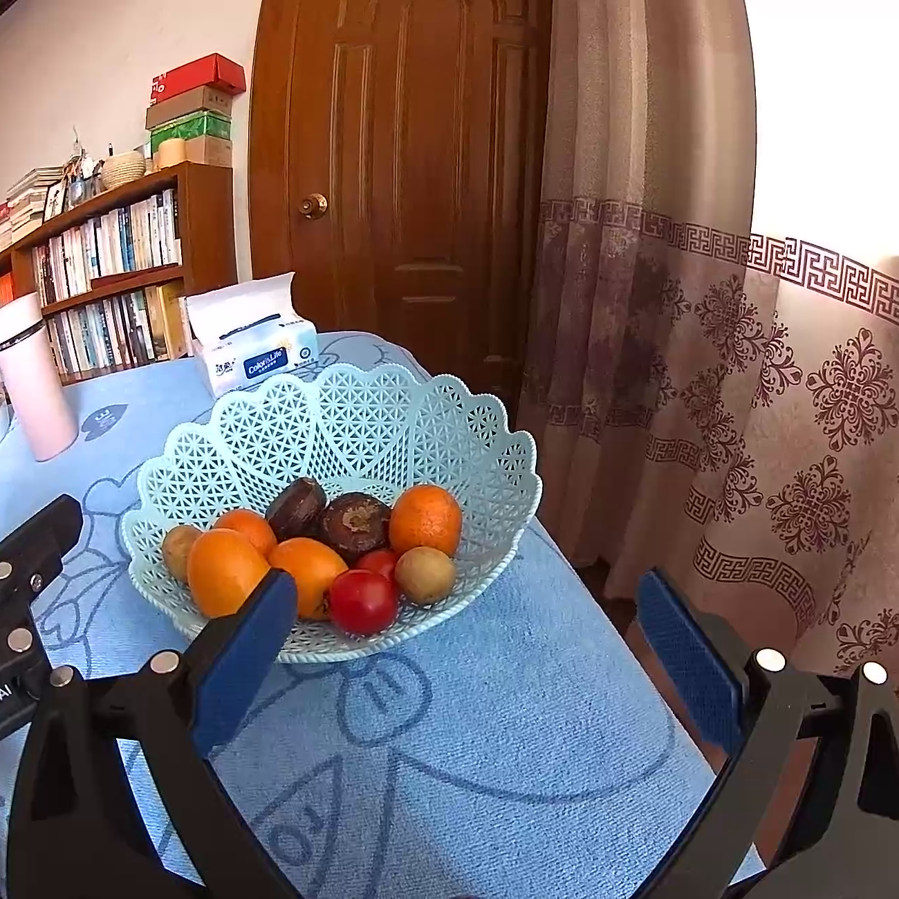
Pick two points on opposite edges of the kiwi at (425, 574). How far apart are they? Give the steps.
Physical span ≈ 2.5 cm
Endpoints: (399, 588), (452, 561)
Span in the image = √((452 − 399)² + (588 − 561)²) = 59 px
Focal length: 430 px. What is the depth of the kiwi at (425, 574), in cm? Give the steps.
Distance = focal length × physical span ÷ span in the image = 430 × 2.5 ÷ 59 = 18.2 cm
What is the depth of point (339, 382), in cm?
28.6
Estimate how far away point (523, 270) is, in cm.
107.2
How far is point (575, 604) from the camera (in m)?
0.20
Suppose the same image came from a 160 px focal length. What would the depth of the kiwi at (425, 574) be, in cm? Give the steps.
Distance = focal length × physical span ÷ span in the image = 160 × 2.5 ÷ 59 = 6.8 cm
